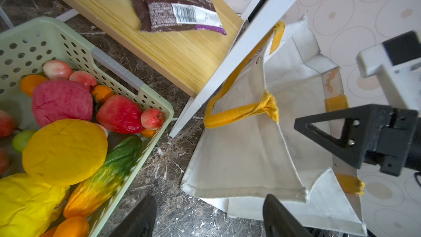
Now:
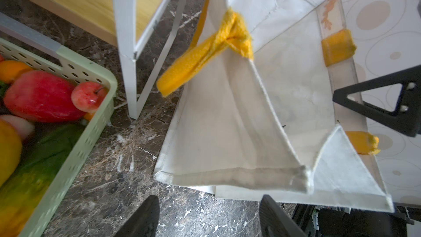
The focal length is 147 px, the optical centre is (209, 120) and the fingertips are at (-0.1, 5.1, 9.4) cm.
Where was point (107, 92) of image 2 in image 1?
[167, 118]
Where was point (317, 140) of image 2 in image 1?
[314, 175]
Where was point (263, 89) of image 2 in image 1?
[284, 141]
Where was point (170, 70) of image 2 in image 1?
[221, 114]
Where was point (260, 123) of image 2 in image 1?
[280, 159]
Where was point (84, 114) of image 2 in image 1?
[143, 130]
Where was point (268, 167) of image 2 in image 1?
[283, 187]
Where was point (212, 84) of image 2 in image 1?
[243, 125]
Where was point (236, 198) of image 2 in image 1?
[247, 217]
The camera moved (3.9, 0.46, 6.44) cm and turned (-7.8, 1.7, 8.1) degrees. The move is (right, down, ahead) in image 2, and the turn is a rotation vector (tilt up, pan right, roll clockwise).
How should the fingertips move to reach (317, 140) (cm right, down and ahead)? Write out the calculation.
In image 1: (314, 175)
Lens distortion: small
Corrected for the turn = (314, 175) rotated by (7.8, -1.7, -8.1) degrees = (309, 138)
Parallax in x = 309 − 317 = -8 px, too small to triangulate
Depth ≈ 9.6 cm
Right of the camera = (x − centre x) × depth ÷ focal length = (317 − 209) × 9.6 ÷ 147 = 7.1 cm
Down from the camera = (y − centre y) × depth ÷ focal length = (140 − 120) × 9.6 ÷ 147 = 1.3 cm
From the fingertips = (right, down, depth) − fingertips = (7.1, 1.3, 9.6) − (-0.1, 5.1, 9.4) = (7.2, -3.8, 0.2) cm
If I closed now, would that point be between the fingertips? no
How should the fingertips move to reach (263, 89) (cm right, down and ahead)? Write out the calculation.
In image 1: (284, 141)
Lens distortion: small, but non-square pixels can throw off triangulation
Depth ≈ 8.4 cm
Right of the camera ≈ 3.1 cm
Down from the camera ≈ -1.6 cm
From the fingertips = (right, down, depth) − fingertips = (3.1, -1.6, 8.4) − (-0.1, 5.1, 9.4) = (3.2, -6.7, -1.0) cm
If I closed now, would that point be between the fingertips? no
